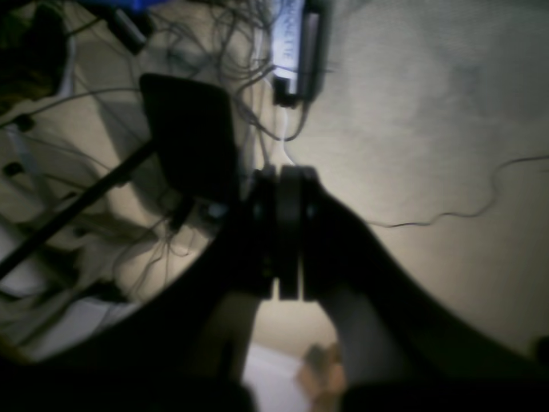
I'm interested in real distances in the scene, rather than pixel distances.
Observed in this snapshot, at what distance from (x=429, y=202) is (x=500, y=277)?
168 mm

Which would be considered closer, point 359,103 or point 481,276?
point 359,103

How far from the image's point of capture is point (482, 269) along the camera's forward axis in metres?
0.462

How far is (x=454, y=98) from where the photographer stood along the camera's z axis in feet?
1.132

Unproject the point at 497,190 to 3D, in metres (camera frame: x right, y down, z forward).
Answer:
(0.287, -0.020, 0.384)

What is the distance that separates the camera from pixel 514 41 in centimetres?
28.6

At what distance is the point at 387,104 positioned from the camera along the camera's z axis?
1.252ft

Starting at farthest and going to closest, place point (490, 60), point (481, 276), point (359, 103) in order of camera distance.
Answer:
point (481, 276) > point (359, 103) > point (490, 60)

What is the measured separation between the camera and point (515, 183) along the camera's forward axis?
1.209 ft

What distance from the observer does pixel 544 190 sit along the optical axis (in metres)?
0.358

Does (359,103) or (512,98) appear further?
(359,103)

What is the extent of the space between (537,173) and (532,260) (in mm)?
145

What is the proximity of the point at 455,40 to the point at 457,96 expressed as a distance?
6.0 centimetres

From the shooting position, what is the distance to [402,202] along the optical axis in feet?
1.489

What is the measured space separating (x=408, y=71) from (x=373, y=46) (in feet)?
0.162

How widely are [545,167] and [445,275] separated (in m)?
0.224

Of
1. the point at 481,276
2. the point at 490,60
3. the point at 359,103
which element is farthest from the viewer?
the point at 481,276

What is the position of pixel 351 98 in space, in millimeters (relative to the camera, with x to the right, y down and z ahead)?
(99, -137, 394)

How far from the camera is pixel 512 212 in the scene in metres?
0.392

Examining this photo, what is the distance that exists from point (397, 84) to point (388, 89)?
1.2 cm

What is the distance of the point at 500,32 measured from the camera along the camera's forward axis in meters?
0.287

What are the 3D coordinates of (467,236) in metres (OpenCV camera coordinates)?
(0.283, 0.045, 0.441)
